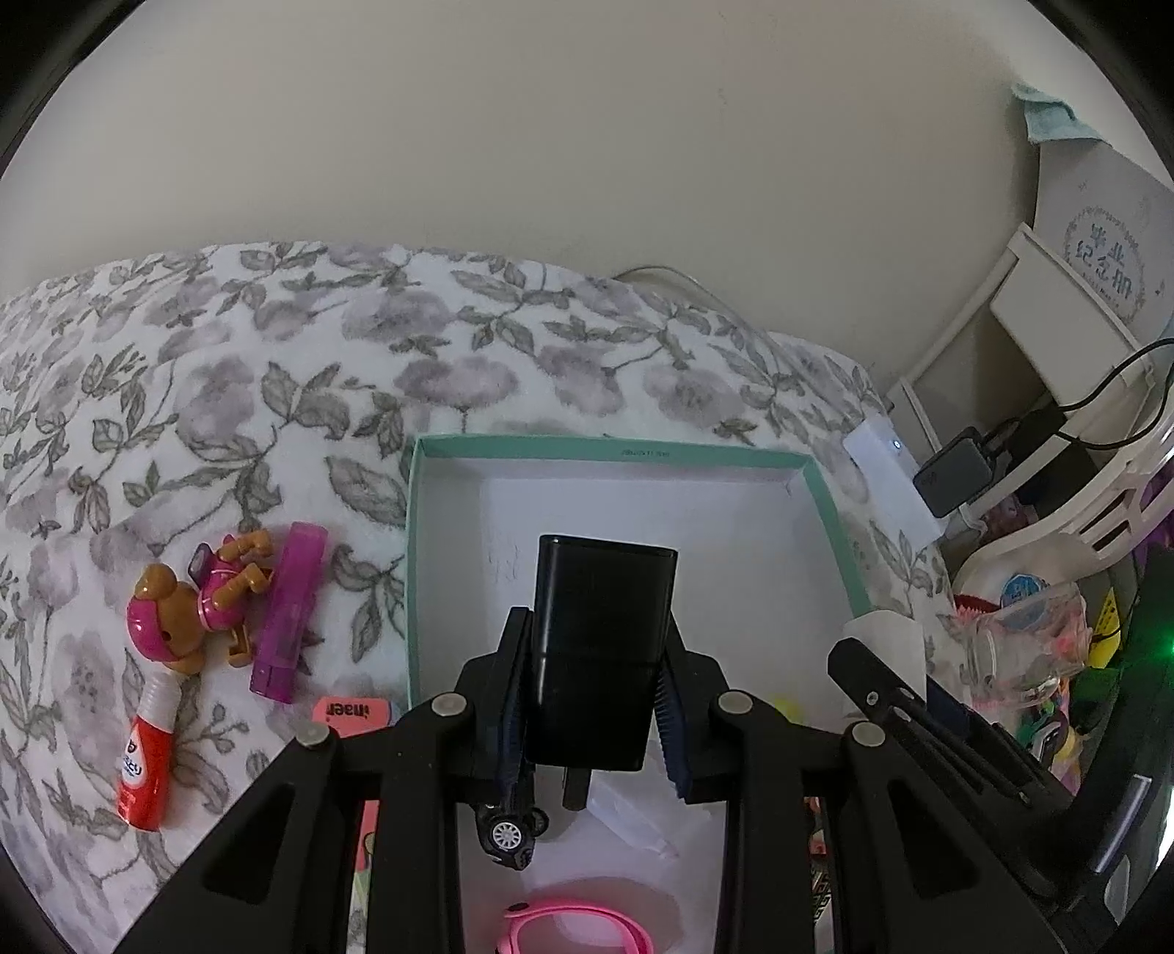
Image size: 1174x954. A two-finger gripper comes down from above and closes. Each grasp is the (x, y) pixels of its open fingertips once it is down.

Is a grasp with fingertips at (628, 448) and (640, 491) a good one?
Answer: Yes

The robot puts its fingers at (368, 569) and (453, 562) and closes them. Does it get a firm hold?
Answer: Yes

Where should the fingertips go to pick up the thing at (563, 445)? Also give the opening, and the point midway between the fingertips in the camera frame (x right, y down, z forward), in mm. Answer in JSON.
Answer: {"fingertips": [[616, 432], [645, 509]], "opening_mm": 50, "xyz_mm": [24, -19, 239]}

